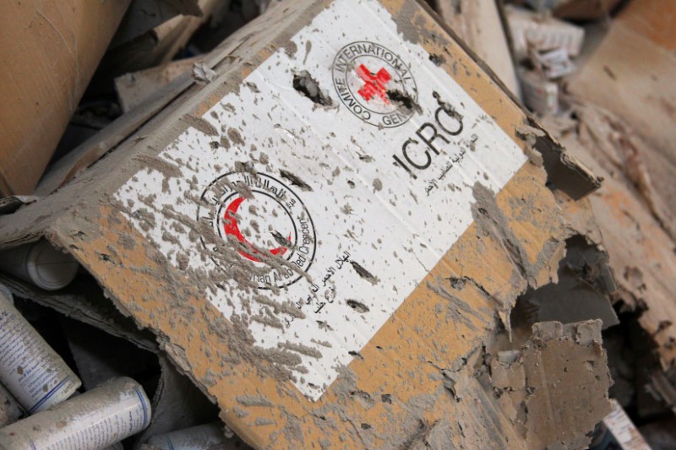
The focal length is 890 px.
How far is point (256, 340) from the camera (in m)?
1.05
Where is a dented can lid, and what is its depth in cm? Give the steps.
Pixel: (50, 267)
Edges: (29, 254), (73, 279)
Apparent span = √((73 - 29)² + (279 - 254)²) = 51 px
Physical span ≈ 6.0 cm
Depth = focal length · physical span / apparent span = 890 · 6.0 / 51 = 104.7 cm
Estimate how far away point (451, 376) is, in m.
1.14
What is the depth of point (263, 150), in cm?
109.7
